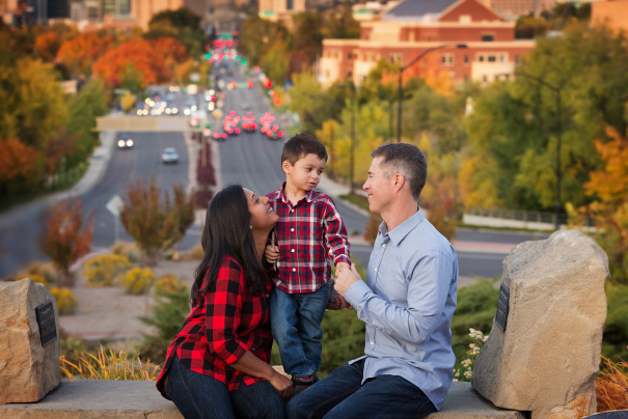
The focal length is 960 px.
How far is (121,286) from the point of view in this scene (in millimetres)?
28231

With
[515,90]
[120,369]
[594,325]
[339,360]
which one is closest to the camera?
[594,325]

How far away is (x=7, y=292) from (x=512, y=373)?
2.53m

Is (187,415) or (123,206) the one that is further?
(123,206)

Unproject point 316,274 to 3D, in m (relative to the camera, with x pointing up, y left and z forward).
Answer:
(-0.35, -0.01, 5.26)

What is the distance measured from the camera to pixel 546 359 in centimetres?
464

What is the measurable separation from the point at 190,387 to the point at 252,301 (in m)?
0.54

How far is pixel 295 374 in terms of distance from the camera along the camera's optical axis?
16.7 feet

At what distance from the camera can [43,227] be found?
35.4 metres

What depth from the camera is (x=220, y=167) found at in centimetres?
7346

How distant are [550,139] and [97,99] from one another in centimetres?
4092

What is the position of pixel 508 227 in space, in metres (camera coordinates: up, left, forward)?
(-0.80, -8.56, 42.37)

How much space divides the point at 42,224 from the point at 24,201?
16.1 m

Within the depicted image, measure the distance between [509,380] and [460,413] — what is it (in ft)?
0.95

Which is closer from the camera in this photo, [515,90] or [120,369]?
[120,369]

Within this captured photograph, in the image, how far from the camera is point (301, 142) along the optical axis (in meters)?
5.26

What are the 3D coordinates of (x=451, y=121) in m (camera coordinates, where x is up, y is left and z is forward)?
(6.02, -9.40, 66.03)

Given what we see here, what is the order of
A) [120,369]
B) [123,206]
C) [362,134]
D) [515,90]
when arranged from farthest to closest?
[362,134] > [515,90] > [123,206] > [120,369]

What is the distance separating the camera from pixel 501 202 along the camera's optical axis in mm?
54220

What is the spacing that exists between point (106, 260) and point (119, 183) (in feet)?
128

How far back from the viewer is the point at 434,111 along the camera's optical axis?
65.2 m

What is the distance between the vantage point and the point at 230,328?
462 centimetres
